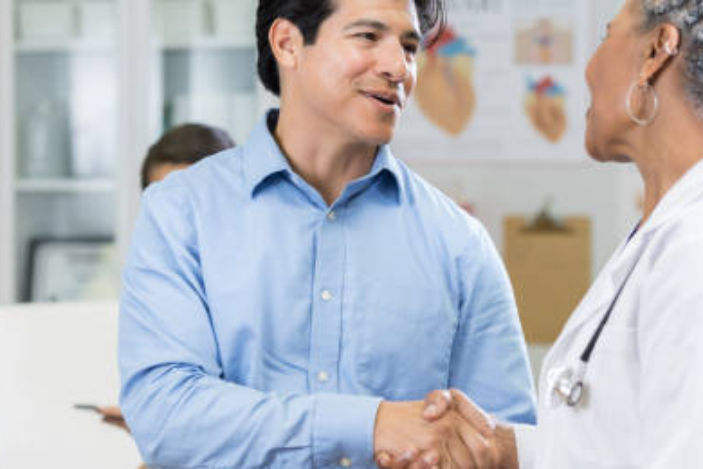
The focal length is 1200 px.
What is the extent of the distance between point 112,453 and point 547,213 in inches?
73.8

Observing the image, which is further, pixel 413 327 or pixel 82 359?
pixel 82 359

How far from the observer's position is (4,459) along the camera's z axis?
2248 mm

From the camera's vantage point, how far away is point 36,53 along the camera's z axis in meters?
3.80

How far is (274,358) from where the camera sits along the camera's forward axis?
145cm

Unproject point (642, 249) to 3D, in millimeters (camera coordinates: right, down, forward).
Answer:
(276, 14, 1145)

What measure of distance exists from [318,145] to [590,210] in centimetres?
234

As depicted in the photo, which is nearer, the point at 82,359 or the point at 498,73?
the point at 82,359

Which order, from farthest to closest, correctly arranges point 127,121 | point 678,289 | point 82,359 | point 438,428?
point 127,121, point 82,359, point 438,428, point 678,289

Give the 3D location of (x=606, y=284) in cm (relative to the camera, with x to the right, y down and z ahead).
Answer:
(25, 5, 117)

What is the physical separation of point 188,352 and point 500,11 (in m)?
2.59

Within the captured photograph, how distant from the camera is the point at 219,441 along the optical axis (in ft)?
4.46

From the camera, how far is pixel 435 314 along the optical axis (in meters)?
1.49

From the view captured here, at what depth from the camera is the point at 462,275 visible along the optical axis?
154 centimetres

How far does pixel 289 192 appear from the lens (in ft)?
5.03

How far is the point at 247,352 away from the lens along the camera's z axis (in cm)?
144

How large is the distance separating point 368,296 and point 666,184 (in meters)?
0.43

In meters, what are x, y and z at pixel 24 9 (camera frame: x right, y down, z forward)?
(-1.03, -0.71, 3.76)

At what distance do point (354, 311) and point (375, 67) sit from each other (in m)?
0.31

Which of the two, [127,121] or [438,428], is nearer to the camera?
[438,428]

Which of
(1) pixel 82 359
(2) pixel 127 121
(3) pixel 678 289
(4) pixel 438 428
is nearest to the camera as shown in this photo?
(3) pixel 678 289

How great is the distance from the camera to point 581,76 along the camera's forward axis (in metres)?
3.77

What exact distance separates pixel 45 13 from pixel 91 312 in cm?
160
